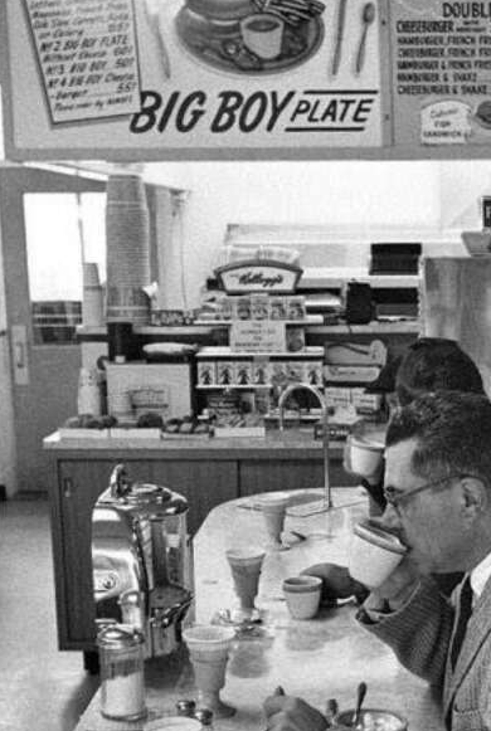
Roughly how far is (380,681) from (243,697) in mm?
309

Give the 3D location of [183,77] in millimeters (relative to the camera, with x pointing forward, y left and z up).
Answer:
(4578, 214, 995)

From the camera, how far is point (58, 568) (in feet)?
19.5

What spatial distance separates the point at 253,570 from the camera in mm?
3195

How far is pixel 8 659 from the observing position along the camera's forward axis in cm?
628

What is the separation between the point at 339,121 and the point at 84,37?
3.04 ft

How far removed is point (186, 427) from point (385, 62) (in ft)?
7.37

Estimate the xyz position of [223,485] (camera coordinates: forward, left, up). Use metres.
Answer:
(6.03, 0.10, -0.56)

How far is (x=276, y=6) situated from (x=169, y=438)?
2.25 meters

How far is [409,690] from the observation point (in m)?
2.67

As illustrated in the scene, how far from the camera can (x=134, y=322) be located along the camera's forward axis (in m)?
6.76

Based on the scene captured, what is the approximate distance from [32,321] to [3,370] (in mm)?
505

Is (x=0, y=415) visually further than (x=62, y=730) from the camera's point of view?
Yes

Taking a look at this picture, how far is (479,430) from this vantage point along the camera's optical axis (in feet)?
7.20

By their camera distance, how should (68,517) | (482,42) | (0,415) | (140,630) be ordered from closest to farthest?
(140,630), (482,42), (68,517), (0,415)

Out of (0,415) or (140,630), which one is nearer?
(140,630)

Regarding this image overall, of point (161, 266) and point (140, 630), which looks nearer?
point (140, 630)

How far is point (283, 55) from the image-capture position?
14.9 feet

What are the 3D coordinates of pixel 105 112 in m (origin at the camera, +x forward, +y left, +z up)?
(4.59, 0.49, 0.88)

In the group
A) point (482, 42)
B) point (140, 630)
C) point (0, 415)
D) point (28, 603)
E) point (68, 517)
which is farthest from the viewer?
point (0, 415)

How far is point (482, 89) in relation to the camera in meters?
4.56

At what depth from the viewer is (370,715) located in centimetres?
245

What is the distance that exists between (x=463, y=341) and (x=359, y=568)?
220 centimetres
